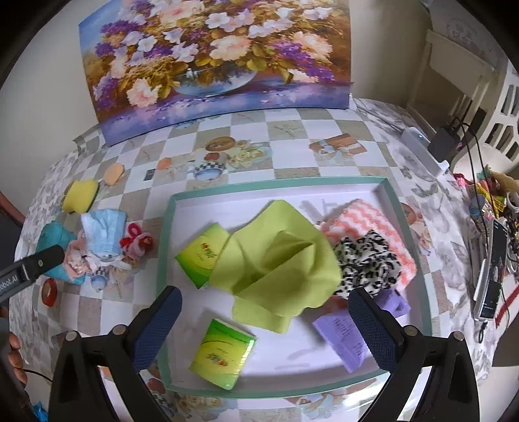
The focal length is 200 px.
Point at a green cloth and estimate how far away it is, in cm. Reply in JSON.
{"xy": [278, 266], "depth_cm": 19.1}
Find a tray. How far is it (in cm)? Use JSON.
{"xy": [292, 364], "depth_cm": 16.8}
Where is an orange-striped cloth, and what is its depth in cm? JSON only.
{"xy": [361, 217], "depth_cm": 21.6}
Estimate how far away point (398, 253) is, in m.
0.185
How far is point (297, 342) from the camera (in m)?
0.178
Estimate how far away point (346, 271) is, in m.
0.164
